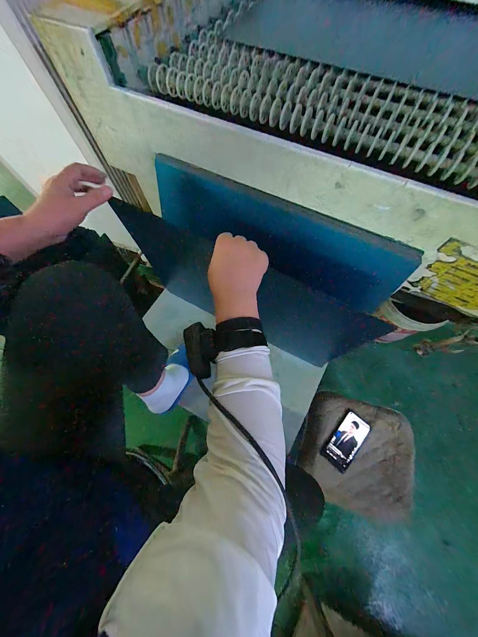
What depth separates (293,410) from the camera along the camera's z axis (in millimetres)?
690

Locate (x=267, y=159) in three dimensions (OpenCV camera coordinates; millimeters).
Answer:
(50, -277, 407)

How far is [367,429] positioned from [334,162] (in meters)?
0.724

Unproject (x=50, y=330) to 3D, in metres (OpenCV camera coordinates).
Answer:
(-0.338, 0.022, 0.419)

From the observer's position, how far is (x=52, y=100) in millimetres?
750

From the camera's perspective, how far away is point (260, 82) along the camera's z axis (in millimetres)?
416

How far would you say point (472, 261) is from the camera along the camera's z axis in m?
0.370

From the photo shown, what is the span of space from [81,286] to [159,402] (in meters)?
0.346

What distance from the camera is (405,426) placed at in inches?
27.90

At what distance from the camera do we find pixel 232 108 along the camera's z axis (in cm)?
42.8

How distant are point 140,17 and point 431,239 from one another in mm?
663

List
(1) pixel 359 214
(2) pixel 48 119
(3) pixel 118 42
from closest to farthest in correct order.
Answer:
(1) pixel 359 214
(3) pixel 118 42
(2) pixel 48 119

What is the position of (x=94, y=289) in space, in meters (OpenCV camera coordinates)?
(-0.269, -0.053, 0.436)

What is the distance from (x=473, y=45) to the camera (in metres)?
0.510

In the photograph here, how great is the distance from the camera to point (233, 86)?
0.430 meters

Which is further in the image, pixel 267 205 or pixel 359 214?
pixel 267 205

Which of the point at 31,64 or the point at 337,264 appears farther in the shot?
the point at 31,64

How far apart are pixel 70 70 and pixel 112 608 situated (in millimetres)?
774

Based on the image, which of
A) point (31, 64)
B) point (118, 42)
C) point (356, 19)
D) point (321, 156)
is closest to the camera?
point (321, 156)

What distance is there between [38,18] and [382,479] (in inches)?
49.76

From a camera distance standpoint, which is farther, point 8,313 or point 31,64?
point 31,64

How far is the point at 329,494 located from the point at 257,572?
2.102ft

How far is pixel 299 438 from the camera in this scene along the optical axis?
0.729m
